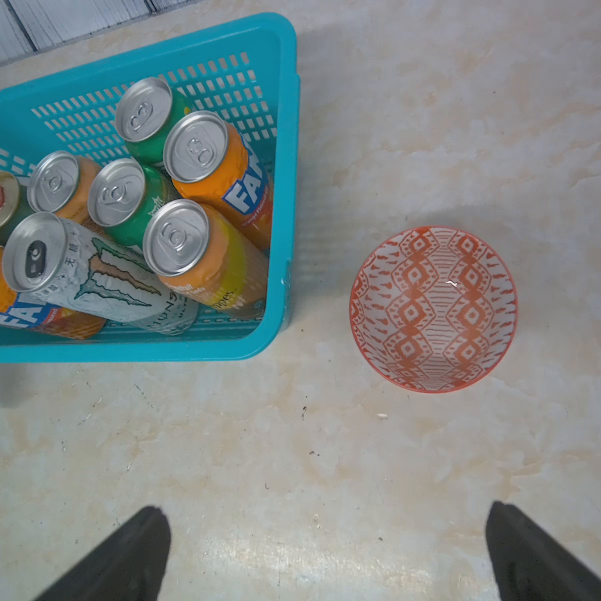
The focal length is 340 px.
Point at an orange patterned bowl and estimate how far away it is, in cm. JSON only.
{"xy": [433, 289], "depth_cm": 28.3}
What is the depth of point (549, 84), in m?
0.301
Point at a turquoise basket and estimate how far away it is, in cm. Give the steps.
Position in the image: (230, 65)
Edge pixels: (112, 57), (112, 361)
Span in pixels = 361 - 57 = 304 px
True span ≈ 26.8 cm
Depth = focal length * true span / span in pixels = 340 * 26.8 / 304 = 30.0 cm
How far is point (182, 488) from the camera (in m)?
0.327
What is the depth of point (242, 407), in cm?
32.4
